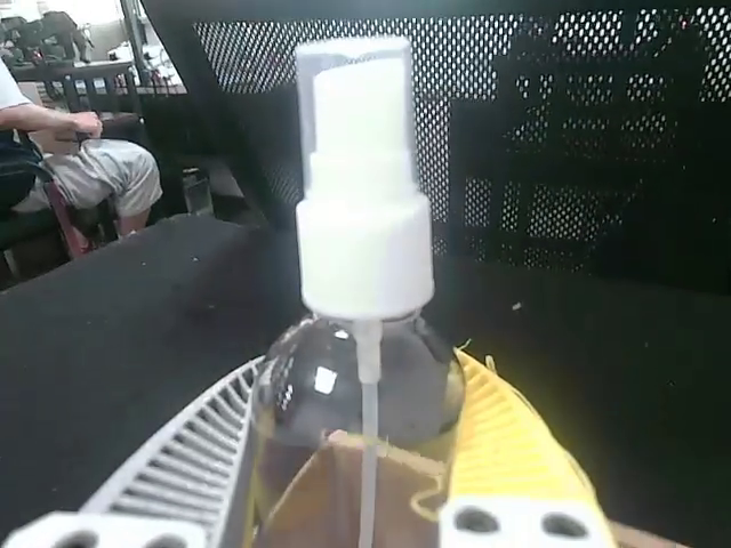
* **the capped bottle at (360,394) z distance from camera:** 9cm
* **the capped bottle at (360,394) ↔ the spot at (264,305) distance:** 28cm
* **the spot at (648,138)-to-spot at (149,308) depth gap:** 8cm
